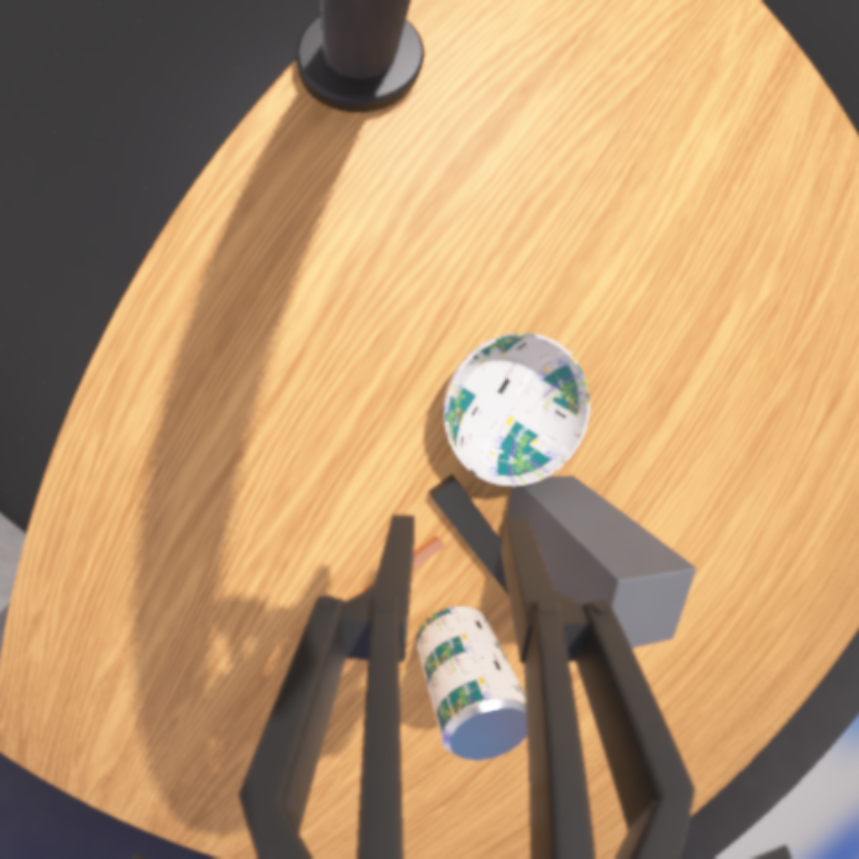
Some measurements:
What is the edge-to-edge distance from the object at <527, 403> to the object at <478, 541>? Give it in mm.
21

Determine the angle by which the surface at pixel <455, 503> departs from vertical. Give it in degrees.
90

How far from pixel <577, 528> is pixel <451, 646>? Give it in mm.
140

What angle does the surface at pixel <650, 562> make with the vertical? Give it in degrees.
0

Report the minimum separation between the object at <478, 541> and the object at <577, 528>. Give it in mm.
6

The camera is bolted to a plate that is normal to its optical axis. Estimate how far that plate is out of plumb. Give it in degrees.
73

